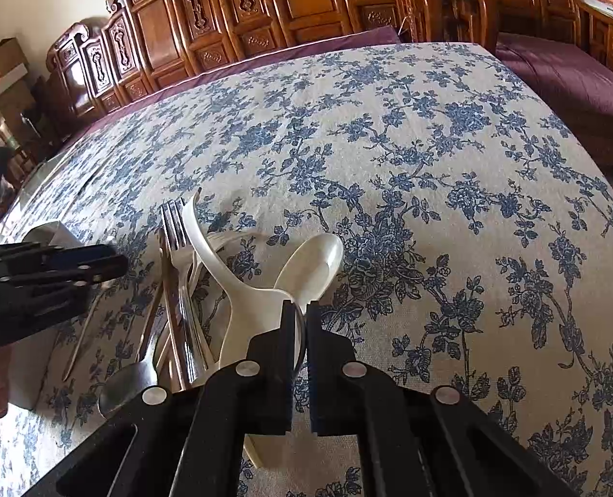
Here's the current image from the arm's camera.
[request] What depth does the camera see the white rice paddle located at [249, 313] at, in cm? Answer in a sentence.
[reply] The range from the camera to the white rice paddle located at [249, 313] is 16.2 centimetres.
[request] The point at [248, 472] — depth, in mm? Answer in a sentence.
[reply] The camera sees the point at [248, 472] at a depth of 123 millimetres.
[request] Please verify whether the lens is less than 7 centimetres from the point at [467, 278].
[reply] No.
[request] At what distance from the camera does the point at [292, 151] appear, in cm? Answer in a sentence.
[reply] The range from the camera to the point at [292, 151] is 28.1 centimetres.
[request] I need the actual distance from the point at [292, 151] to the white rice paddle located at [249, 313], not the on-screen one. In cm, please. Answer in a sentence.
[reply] The direct distance between the point at [292, 151] and the white rice paddle located at [249, 313] works out to 17.8 centimetres.
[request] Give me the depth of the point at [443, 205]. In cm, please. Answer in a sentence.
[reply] The z-distance from the camera to the point at [443, 205] is 19.5 centimetres.
